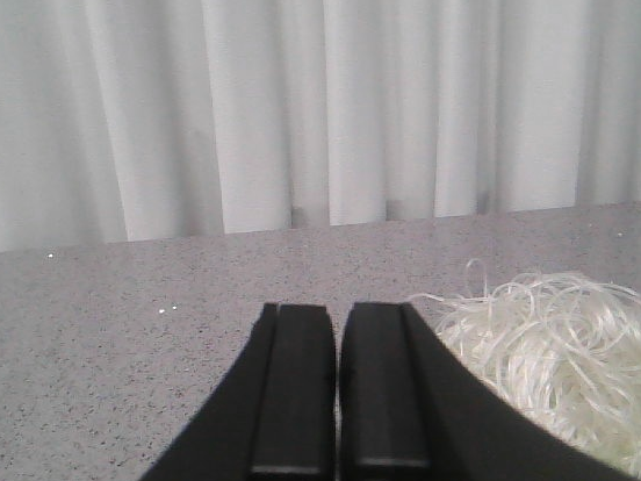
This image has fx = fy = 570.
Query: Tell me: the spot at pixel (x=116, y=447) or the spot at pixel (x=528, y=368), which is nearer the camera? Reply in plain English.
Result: the spot at pixel (x=528, y=368)
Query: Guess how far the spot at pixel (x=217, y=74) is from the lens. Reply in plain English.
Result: Depth: 64.1 cm.
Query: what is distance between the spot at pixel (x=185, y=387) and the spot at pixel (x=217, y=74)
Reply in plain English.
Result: ~36.1 cm
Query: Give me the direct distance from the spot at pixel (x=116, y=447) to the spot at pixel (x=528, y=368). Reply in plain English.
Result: That's roughly 26.3 cm.
